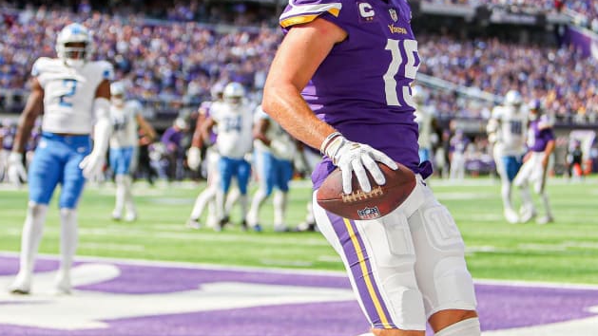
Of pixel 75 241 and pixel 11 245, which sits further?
pixel 11 245

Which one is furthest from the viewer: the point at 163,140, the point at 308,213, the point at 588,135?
the point at 588,135

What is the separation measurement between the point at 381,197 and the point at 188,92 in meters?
35.1

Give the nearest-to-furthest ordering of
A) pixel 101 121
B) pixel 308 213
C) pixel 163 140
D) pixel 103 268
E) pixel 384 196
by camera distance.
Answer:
1. pixel 384 196
2. pixel 101 121
3. pixel 103 268
4. pixel 308 213
5. pixel 163 140

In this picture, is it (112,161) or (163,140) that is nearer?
(112,161)

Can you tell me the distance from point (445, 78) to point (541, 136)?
92.4ft

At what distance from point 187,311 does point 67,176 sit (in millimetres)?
1400

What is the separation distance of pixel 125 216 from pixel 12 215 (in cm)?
191

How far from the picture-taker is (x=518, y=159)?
1691 centimetres

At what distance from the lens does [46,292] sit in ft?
28.4

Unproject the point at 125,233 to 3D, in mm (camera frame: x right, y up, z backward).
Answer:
(-2227, -834, -14939)

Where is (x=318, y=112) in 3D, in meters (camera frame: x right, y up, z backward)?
(0.06, 0.18, -3.67)

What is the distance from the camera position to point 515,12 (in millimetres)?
48469

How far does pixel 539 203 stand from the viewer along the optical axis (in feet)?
69.9

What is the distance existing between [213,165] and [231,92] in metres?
1.69

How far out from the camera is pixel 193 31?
43470 mm

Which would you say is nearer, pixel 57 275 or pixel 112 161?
pixel 57 275

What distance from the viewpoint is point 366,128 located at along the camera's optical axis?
3.63 meters

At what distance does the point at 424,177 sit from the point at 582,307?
4.17 m

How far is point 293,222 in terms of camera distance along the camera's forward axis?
17.3m

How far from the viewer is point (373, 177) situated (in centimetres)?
327

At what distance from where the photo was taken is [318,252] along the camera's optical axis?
40.1ft

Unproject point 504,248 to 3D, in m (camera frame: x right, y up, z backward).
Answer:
(2.20, -0.86, -12.33)
